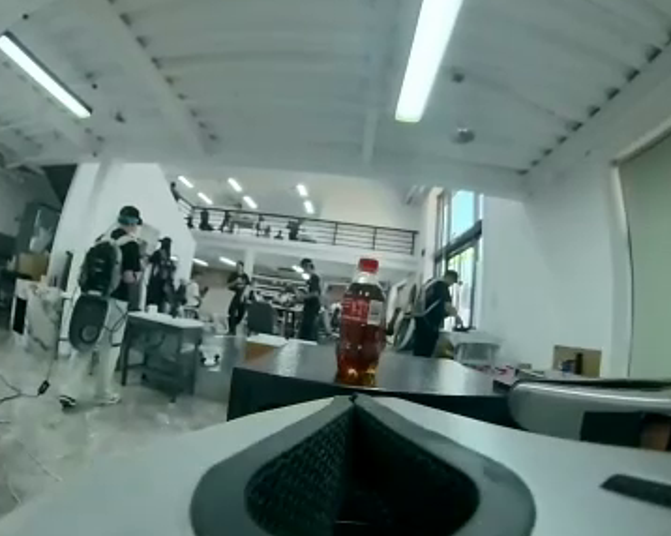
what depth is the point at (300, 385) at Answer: It's about 0.30 m away.
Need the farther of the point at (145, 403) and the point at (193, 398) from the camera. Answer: It's the point at (193, 398).
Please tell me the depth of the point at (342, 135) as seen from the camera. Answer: Approximately 2.76 m.
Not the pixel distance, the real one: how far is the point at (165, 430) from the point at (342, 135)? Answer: Estimated: 3.08 m.
